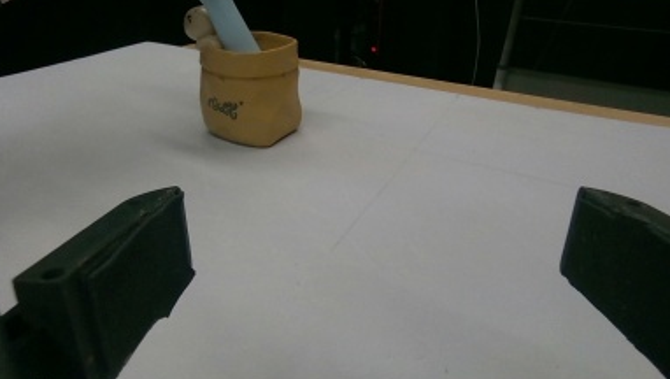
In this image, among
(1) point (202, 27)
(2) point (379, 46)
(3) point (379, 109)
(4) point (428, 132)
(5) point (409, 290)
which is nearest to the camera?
(5) point (409, 290)

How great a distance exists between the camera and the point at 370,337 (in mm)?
165

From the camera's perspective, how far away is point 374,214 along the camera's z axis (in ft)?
0.778

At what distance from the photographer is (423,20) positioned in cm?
166.1

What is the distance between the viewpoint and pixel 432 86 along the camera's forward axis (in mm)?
467

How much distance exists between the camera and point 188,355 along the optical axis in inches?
6.26

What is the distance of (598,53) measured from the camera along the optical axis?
4.524 feet

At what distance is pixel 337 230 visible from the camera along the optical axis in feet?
0.737

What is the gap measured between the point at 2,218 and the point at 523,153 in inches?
14.31

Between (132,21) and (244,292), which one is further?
(132,21)

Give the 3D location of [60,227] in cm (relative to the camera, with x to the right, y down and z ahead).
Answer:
(-16.4, 2.3, 23.0)

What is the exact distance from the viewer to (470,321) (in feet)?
0.560

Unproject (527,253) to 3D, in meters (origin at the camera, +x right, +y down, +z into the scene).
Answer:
(0.105, 0.035, 0.206)

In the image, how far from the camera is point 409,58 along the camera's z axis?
1.797 m

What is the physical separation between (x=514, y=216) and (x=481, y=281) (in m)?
0.065

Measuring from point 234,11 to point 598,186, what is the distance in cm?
28.8

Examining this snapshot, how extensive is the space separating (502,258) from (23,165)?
341 millimetres

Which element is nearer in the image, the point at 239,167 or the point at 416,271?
the point at 416,271

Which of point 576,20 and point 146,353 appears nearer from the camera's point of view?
point 146,353

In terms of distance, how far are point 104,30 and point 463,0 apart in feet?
4.266

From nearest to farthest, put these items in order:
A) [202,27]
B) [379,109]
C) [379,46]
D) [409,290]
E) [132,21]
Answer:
[409,290]
[202,27]
[379,109]
[132,21]
[379,46]

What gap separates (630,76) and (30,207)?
1741 millimetres

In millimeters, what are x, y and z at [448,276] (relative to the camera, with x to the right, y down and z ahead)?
(58, 44, 194)
